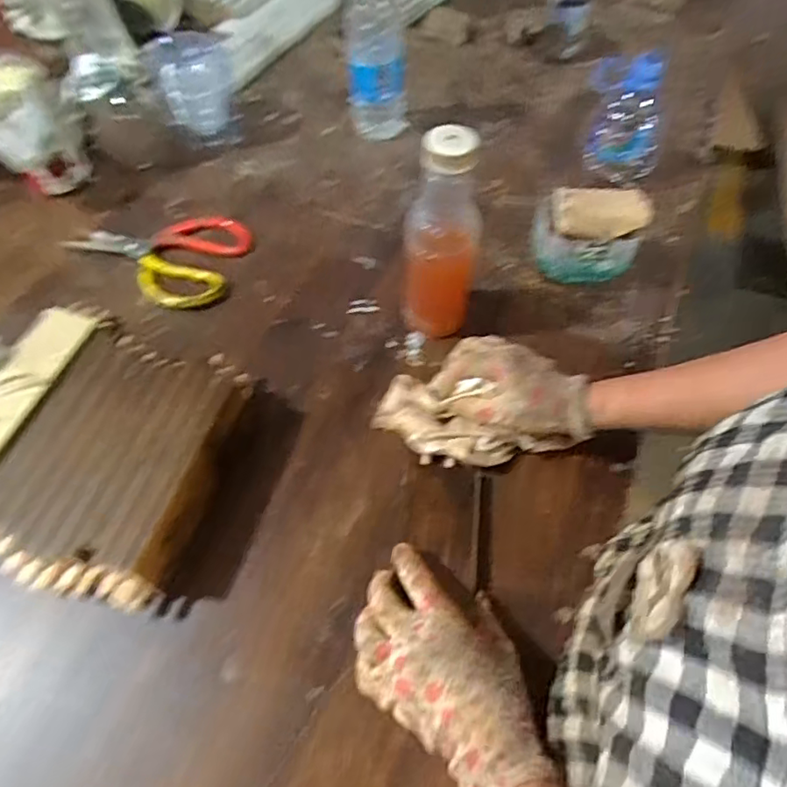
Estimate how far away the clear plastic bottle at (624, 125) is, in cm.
69.2
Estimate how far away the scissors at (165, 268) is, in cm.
65.6
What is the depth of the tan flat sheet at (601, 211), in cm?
58.6
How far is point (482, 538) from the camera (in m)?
0.472
